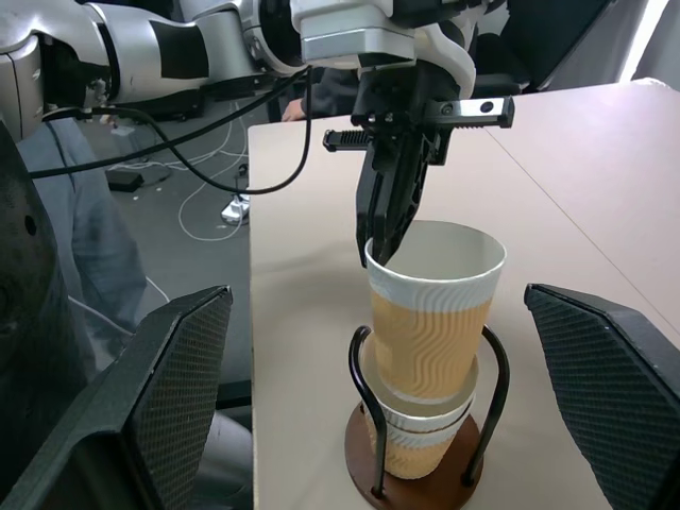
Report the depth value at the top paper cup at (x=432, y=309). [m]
I'd say 0.186 m.
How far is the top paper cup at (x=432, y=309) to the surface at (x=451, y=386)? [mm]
Close to 59 mm.
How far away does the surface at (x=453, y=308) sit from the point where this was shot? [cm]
Depth: 18.5 cm.
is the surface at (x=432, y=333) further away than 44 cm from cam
no
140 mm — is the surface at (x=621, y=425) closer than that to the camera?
yes
